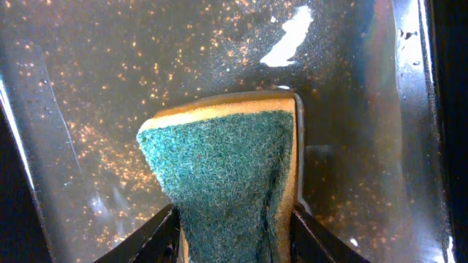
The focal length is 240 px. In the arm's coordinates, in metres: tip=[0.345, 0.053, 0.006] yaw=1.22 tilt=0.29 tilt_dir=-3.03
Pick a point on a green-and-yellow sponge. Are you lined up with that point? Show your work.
Green-and-yellow sponge: pixel (219, 161)
Where the gripper would land: (231, 217)
Offset right in the picture ≈ -0.003 m
Offset up in the picture ≈ 0.026 m
Picture right, in the arm's axes = (cos(yaw), sin(yaw)) = (cos(1.22), sin(1.22)) = (0.344, 0.939)
Picture up, in the arm's axes = (-sin(yaw), cos(yaw)) = (-0.939, 0.344)
Move = offset right * picture right + offset up * picture up = -0.003 * (0.344, 0.939) + 0.026 * (-0.939, 0.344) = (-0.025, 0.006) m
Target = tip + move = (0.345, 0.053) + (-0.025, 0.006) = (0.320, 0.059) m
Length of the move = sqrt((-0.025)^2 + 0.006^2) = 0.026 m
Lined up (within 0.02 m)? 0.026 >= 0.02, so no
